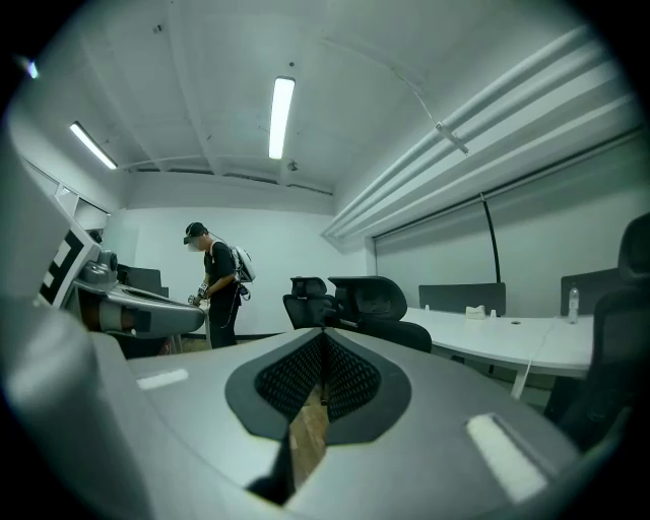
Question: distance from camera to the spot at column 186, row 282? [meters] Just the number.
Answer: 2.07

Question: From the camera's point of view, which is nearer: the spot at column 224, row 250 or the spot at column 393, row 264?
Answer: spot at column 224, row 250

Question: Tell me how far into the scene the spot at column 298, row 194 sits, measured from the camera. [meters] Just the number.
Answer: 3.20

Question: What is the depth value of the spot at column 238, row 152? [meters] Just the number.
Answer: 2.28

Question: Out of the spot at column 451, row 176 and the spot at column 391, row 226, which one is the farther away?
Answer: spot at column 391, row 226

